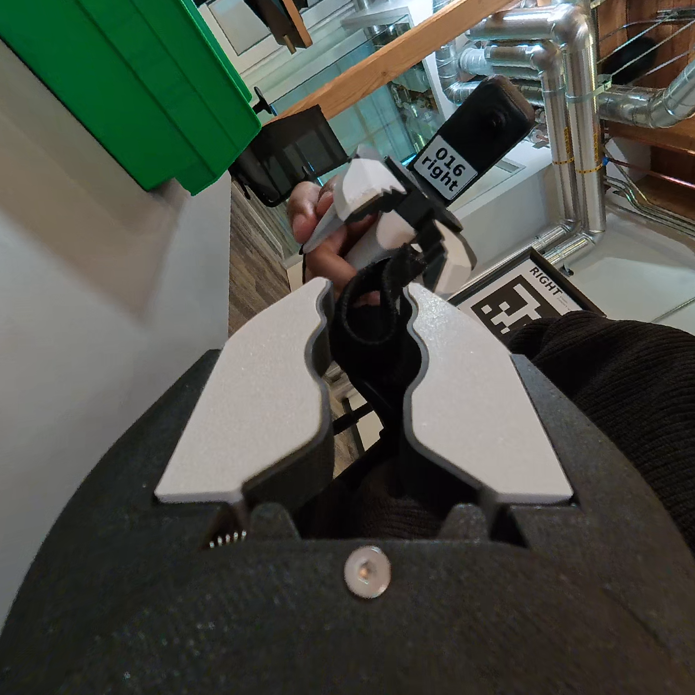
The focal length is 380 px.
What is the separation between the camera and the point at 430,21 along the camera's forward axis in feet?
7.604

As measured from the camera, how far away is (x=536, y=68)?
229.8cm

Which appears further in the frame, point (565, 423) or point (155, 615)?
point (565, 423)

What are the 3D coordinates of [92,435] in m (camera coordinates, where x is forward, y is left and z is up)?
(0.147, 0.089, -0.030)

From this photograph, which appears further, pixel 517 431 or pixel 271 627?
pixel 517 431

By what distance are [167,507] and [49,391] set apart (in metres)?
0.104

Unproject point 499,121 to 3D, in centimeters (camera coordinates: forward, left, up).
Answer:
(22.4, -9.8, 14.6)

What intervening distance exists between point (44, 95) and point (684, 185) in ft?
12.104

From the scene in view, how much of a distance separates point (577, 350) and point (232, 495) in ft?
1.205

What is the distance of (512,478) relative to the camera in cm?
6.6

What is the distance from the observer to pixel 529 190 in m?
3.049

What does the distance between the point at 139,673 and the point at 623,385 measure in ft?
1.170

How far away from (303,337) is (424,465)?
0.044 meters

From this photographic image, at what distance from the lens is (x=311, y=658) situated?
47mm

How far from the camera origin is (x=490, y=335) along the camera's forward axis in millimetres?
97

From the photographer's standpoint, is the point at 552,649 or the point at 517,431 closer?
the point at 552,649

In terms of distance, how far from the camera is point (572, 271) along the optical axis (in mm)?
2979

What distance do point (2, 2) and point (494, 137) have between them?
29.6cm

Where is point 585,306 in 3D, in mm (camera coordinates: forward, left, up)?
(828, -547, 100)

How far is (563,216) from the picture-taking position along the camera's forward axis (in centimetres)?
301.4

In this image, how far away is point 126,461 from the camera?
0.241ft
